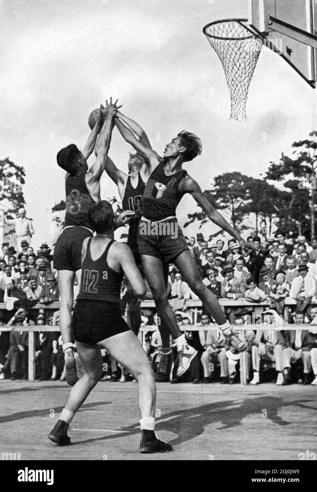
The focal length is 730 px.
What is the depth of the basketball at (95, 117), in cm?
680.9
